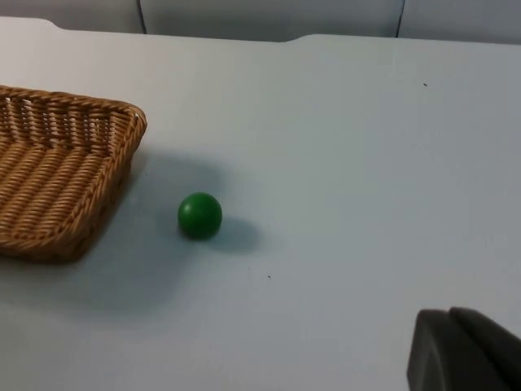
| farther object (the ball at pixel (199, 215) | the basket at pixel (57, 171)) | The basket. |
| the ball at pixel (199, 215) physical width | 1.7 inches. |
